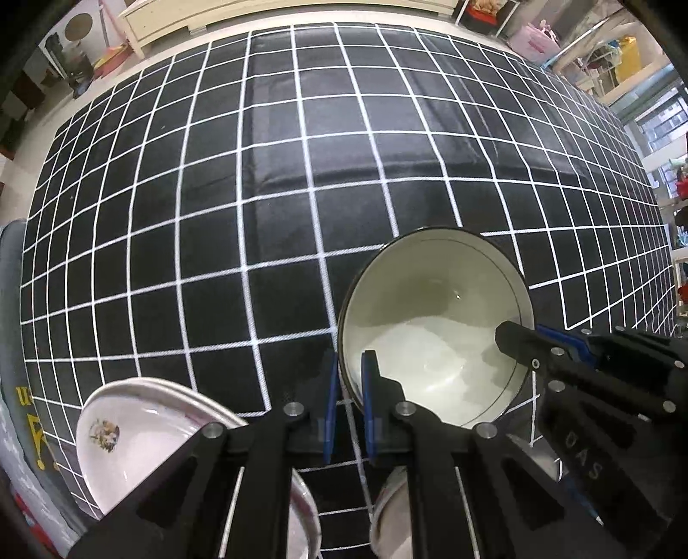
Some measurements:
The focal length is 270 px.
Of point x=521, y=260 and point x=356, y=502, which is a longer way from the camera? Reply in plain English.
Point x=521, y=260, I'd say.
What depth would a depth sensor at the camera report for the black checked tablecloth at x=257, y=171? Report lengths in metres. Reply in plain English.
The camera is 0.166 meters from the black checked tablecloth at x=257, y=171.
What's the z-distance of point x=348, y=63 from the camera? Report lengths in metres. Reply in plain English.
Point x=348, y=63 sits about 0.181 meters away.
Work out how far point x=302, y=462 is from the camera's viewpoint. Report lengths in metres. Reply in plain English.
That's 0.064 meters.
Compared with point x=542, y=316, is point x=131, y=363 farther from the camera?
No
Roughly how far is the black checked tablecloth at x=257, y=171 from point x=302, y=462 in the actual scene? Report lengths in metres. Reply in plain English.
I get 0.175 meters.
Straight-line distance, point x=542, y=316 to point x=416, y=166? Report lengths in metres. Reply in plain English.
Roughly 0.163 meters.
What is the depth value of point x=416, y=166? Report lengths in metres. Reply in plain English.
The camera is 0.181 meters from point x=416, y=166.
